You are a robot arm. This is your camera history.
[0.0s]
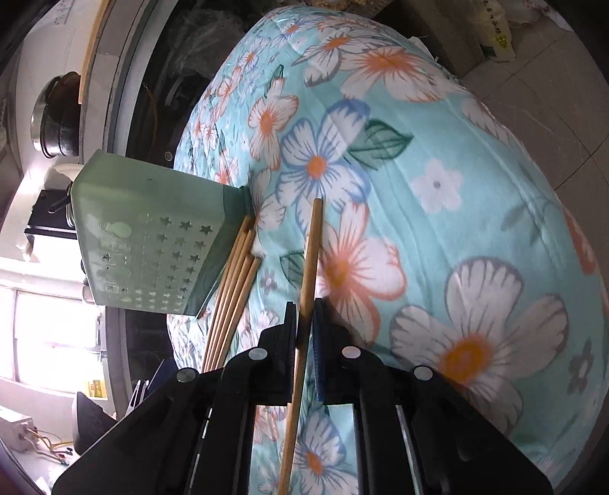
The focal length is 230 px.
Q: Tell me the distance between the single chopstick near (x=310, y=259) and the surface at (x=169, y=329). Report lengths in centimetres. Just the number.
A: 41.8
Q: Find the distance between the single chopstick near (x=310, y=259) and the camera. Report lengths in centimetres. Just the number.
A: 11.1
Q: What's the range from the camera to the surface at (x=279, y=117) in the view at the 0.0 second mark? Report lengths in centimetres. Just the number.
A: 13.9
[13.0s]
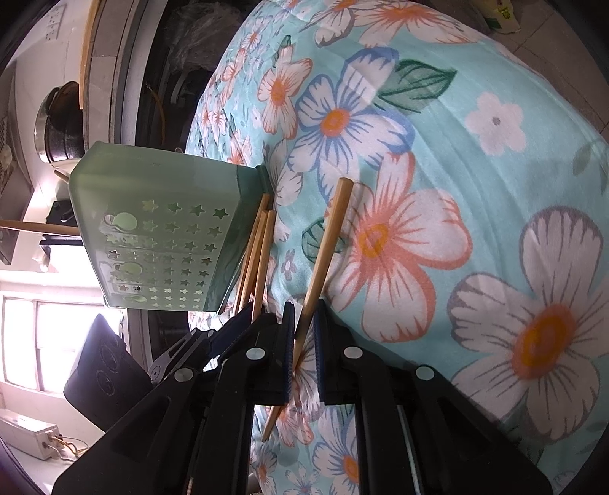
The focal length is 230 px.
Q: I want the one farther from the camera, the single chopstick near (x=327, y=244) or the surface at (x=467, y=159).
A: single chopstick near (x=327, y=244)
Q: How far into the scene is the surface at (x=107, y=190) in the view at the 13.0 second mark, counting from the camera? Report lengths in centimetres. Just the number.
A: 10.4
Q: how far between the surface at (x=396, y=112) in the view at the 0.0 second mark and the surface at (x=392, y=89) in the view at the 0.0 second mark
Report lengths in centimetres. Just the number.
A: 1.6
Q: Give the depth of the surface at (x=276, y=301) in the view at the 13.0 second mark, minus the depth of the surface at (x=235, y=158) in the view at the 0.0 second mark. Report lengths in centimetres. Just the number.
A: -5.9
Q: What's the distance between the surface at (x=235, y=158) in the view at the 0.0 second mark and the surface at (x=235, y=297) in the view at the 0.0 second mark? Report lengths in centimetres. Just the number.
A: 13.1
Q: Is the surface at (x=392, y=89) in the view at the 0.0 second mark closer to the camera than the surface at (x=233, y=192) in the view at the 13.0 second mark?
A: yes
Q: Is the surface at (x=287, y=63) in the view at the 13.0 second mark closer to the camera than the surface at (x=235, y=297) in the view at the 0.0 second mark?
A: yes
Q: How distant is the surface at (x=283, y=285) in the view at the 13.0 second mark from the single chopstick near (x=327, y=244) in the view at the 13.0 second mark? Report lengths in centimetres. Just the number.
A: 5.4
